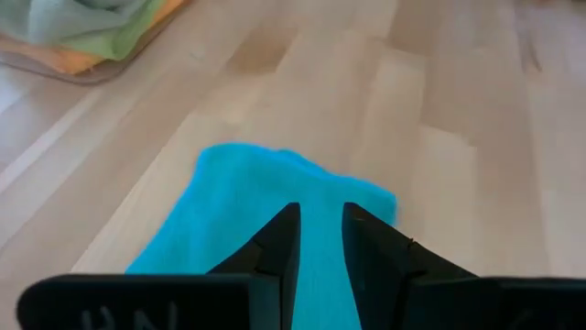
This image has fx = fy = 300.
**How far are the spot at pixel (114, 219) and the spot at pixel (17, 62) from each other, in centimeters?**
20.5 centimeters.

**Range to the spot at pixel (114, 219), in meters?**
0.197 meters.

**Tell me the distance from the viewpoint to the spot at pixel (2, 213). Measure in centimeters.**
19.7 centimeters.

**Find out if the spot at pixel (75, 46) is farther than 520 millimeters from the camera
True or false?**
False.

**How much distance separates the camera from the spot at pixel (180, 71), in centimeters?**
28.4 centimeters.

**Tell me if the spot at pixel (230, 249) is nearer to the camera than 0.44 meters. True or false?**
True.

